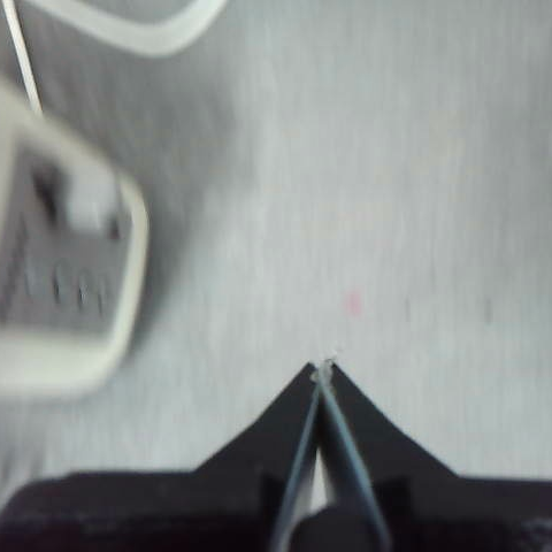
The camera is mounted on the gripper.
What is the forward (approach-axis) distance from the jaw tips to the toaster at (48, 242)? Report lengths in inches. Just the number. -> 4.7
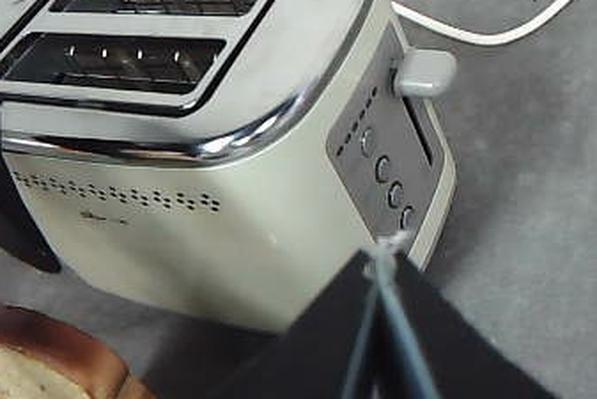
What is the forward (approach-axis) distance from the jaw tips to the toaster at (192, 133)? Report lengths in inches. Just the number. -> 7.5
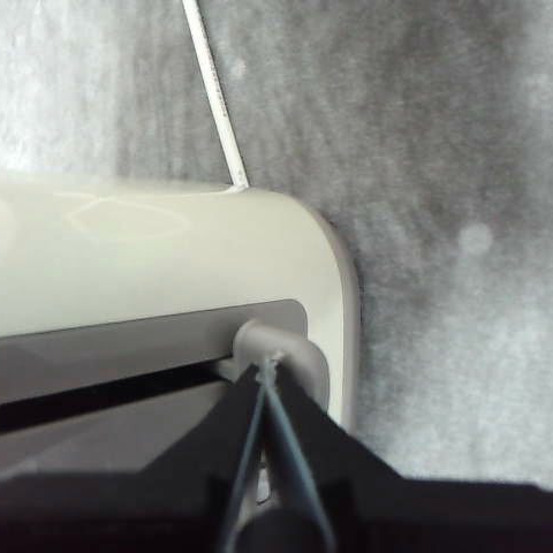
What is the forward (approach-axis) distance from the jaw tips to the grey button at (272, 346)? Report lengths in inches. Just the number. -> 0.8
